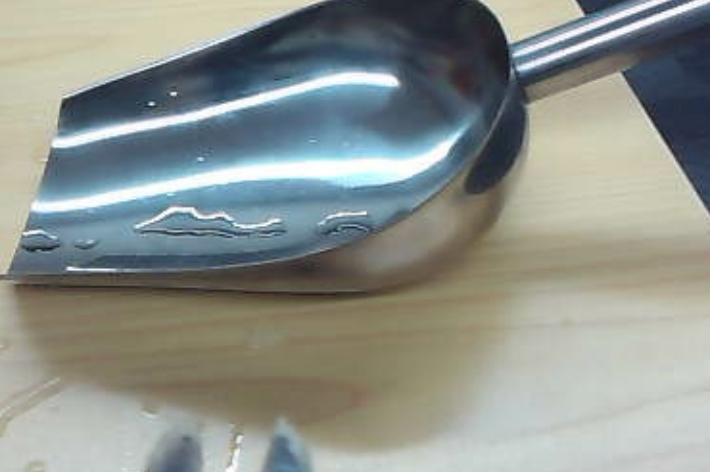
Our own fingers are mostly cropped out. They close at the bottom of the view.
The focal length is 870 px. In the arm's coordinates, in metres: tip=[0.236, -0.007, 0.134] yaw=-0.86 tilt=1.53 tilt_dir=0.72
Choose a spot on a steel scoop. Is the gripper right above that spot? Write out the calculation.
Steel scoop: at (306, 135)
Where the gripper would land: below the picture
Gap right in the picture ≈ -0.011 m
Gap up in the picture ≈ 0.179 m
Picture right, in the arm's axes = (cos(yaw), sin(yaw)) = (cos(-0.86), sin(-0.86)) = (0.652, -0.758)
Picture up, in the arm's axes = (-sin(yaw), cos(yaw)) = (0.758, 0.652)
Move = gap right · picture right + gap up · picture up = -0.011 · (0.652, -0.758) + 0.179 · (0.758, 0.652) = (0.129, 0.125) m
Target = tip + move = (0.236, -0.007) + (0.129, 0.125) = (0.365, 0.118) m
Length of the move = √(0.129² + 0.125²) = 0.180 m
Lined up (within 0.02 m)? 0.180 ≥ 0.02, so no
